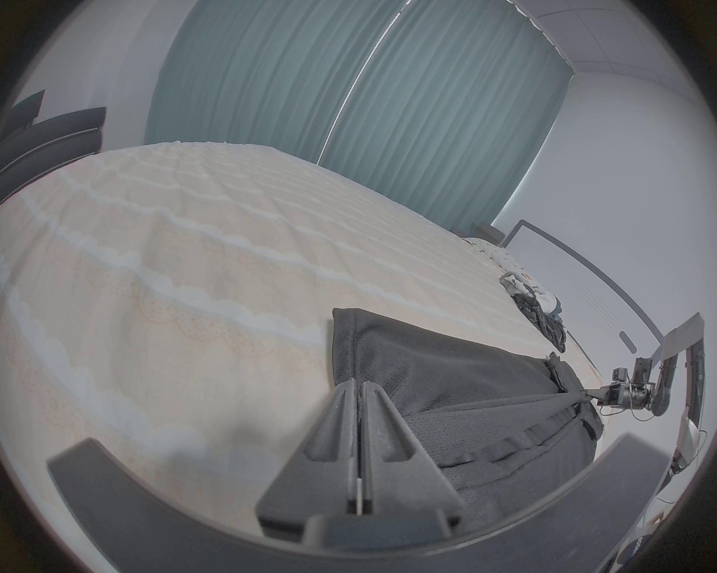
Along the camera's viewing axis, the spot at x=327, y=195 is 17.2 in out.
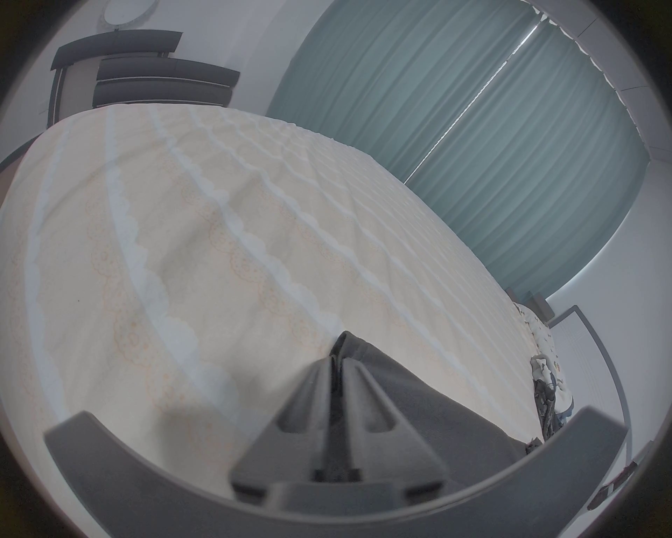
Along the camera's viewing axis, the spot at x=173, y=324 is 2.8 in out.
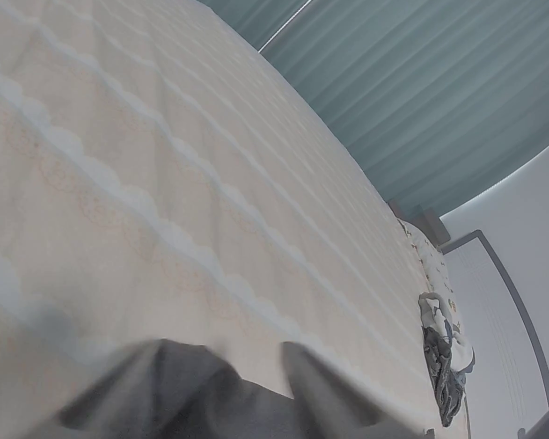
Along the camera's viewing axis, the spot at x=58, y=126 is 3.9 in out.
